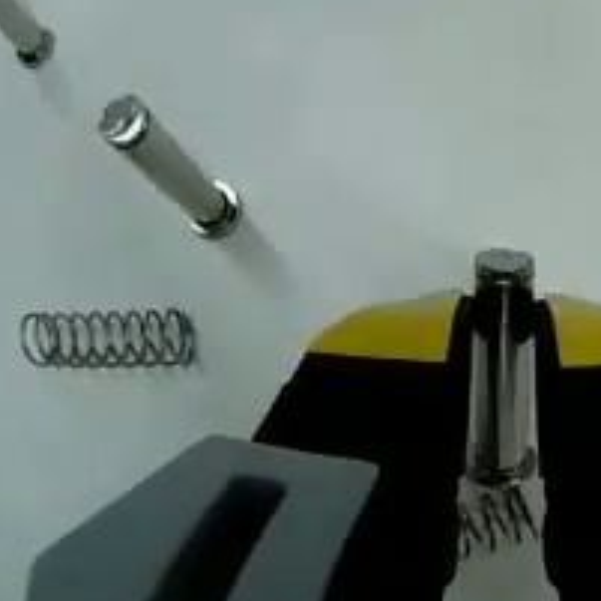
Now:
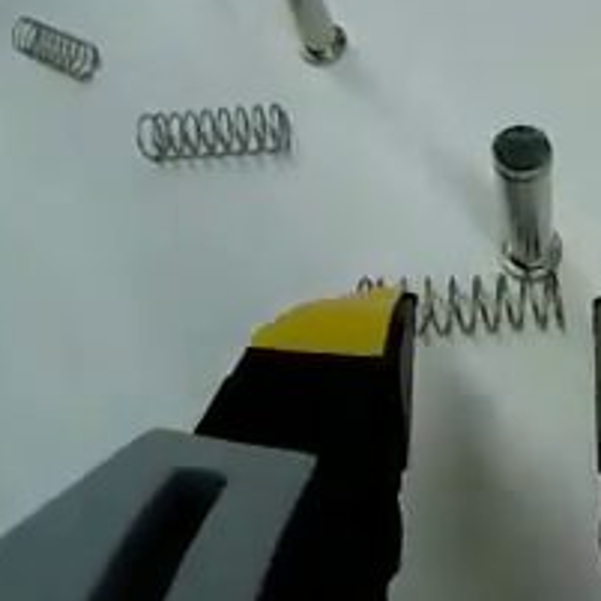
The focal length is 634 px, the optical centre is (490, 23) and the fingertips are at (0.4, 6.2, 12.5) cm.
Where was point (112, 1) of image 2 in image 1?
out of view
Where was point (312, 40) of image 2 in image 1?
[200, 211]
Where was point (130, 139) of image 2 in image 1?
[14, 340]
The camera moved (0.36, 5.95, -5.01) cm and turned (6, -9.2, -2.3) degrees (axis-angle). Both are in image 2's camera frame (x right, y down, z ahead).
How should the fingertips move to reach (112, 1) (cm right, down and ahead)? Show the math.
In image 1: out of view, so can't triangulate
Depth ≈ 24.7 cm
Right of the camera ≈ -16.9 cm
Down from the camera ≈ -1.0 cm
From the fingertips = (right, down, depth) - fingertips = (-16.9, -1.0, 24.7) - (0.4, 6.2, 12.5) = (-17.3, -7.2, 12.2) cm
Between the fingers? no
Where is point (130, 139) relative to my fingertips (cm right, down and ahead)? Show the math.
In image 1: (14, 340)
Lens distortion: too large to triangulate
Depth ≈ 19.8 cm
Right of the camera ≈ -12.9 cm
Down from the camera ≈ 4.1 cm
From the fingertips = (right, down, depth) - fingertips = (-12.9, 4.1, 19.8) - (0.4, 6.2, 12.5) = (-13.3, -2.1, 7.3) cm
Between the fingers? no
